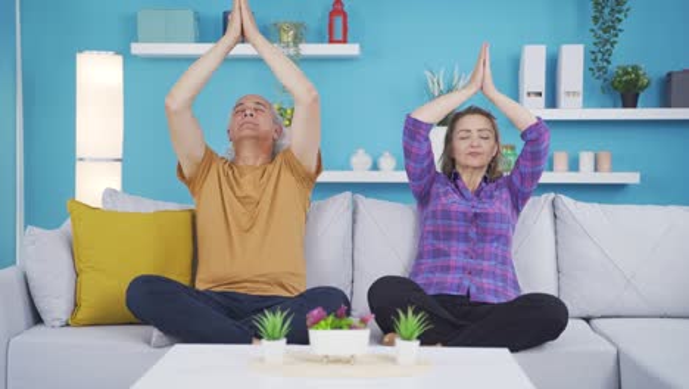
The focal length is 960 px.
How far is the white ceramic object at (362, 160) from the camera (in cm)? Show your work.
Endpoints: (349, 161), (373, 161)
True size ≈ 12.3 cm
Size in the image = 373 - 349 = 24 px
Depth = focal length * true size / size in the image = 960 * 12.3 / 24 = 492.0 cm
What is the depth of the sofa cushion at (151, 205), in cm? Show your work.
Endpoints: (104, 189), (192, 208)
True size ≈ 31.4 cm
Size in the image = sqrt((192 - 104)^2 + (208 - 189)^2) = 90 px
Depth = focal length * true size / size in the image = 960 * 31.4 / 90 = 334.9 cm
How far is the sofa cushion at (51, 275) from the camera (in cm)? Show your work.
Endpoints: (43, 228), (55, 326)
True size ≈ 32.0 cm
Size in the image = sqrt((55 - 43)^2 + (326 - 228)^2) = 99 px
Depth = focal length * true size / size in the image = 960 * 32.0 / 99 = 310.3 cm
